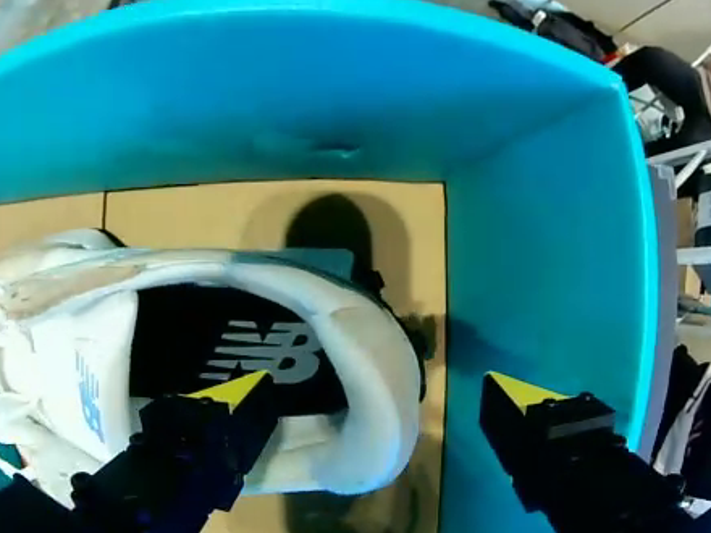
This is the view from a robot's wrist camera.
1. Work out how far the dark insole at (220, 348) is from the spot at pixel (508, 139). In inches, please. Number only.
5.9
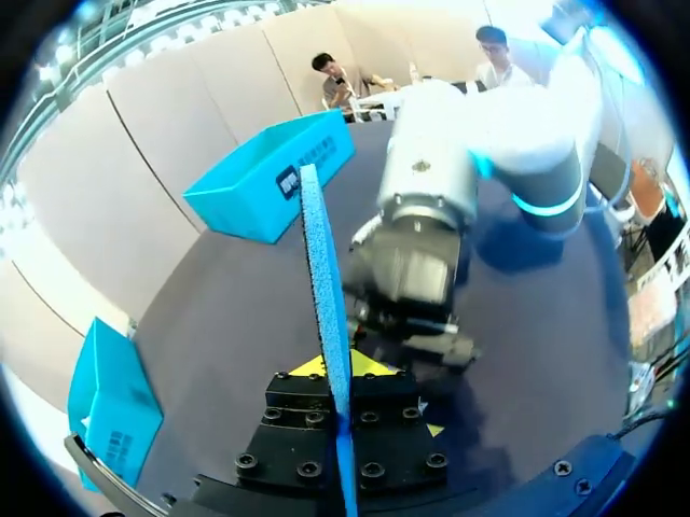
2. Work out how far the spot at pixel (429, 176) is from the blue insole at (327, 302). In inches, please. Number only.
5.5
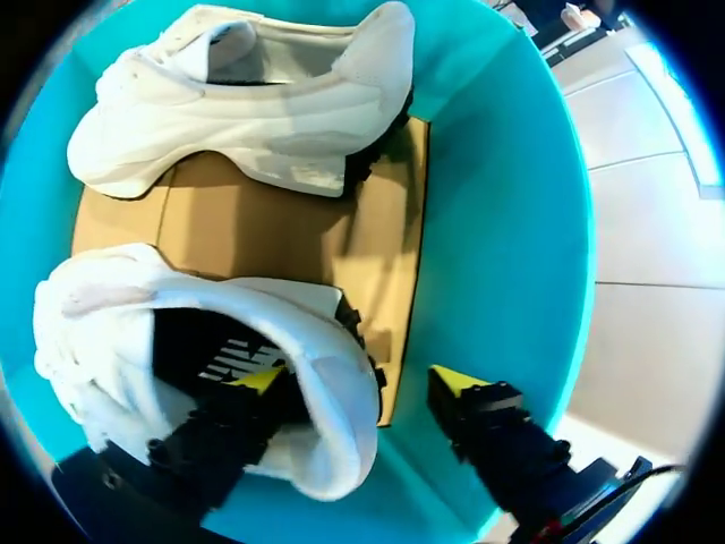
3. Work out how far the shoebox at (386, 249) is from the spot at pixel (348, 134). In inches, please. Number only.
3.7
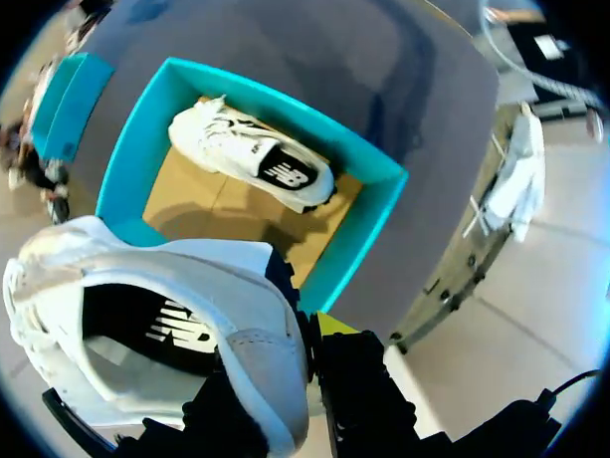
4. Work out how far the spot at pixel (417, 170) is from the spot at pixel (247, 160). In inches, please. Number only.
12.3
